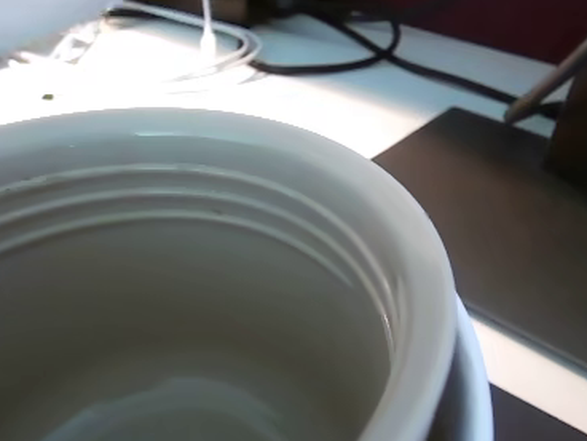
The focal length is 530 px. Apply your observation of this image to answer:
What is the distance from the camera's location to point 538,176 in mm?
283

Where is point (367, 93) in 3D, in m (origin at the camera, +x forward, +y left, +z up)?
(0.377, -0.053, 0.091)

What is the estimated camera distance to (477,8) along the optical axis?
1.554ft

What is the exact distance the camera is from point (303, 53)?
43.6 centimetres

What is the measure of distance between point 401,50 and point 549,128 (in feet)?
0.549

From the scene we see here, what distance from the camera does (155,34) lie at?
43.7cm

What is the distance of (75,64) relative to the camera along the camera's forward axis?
369mm

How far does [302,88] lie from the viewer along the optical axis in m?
0.375

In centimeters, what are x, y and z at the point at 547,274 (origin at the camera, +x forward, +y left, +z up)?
(21.8, -10.7, -2.2)

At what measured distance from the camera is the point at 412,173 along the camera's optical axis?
0.914ft

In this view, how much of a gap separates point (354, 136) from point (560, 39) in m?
0.253

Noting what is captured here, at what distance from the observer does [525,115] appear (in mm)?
255

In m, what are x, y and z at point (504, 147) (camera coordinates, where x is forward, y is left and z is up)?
(0.308, -0.126, 0.043)

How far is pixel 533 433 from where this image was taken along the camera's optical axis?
160mm

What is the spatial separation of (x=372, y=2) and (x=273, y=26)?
11.7 centimetres

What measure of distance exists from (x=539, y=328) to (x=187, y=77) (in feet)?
0.890

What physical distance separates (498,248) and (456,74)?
0.774 feet
